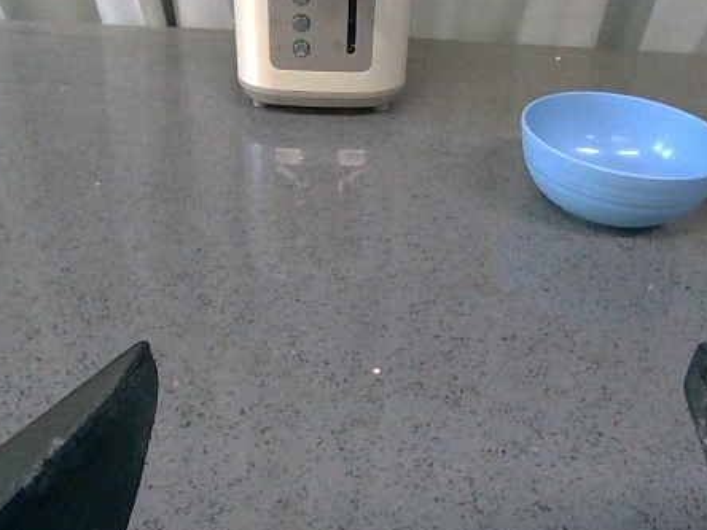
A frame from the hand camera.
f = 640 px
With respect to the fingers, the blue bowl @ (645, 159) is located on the right.
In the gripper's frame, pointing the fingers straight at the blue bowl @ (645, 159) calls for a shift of 20.5cm to the right and 11.7cm down.
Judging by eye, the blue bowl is 46.5cm from the camera.
